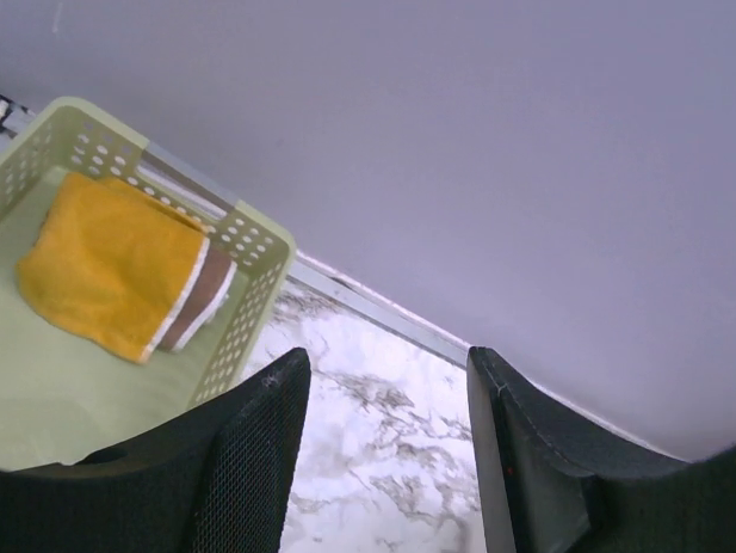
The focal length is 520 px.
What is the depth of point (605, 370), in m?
0.676
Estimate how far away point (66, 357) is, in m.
0.394
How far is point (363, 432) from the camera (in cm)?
54.0
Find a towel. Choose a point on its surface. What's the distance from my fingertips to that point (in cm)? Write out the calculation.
Where the fingertips would meet: at (387, 357), depth ≈ 14.9 cm
Towel: at (124, 274), depth ≈ 39.7 cm
Forward = object depth - fingertip depth = 39.7 - 14.9 = 24.8 cm
Right of the fingertips ≈ -21.5 cm
Down from the fingertips ≈ -3.3 cm
Total distance = √(forward² + right² + down²) = √(24.8² + (-21.5)² + (-3.3)²) = 33.0 cm
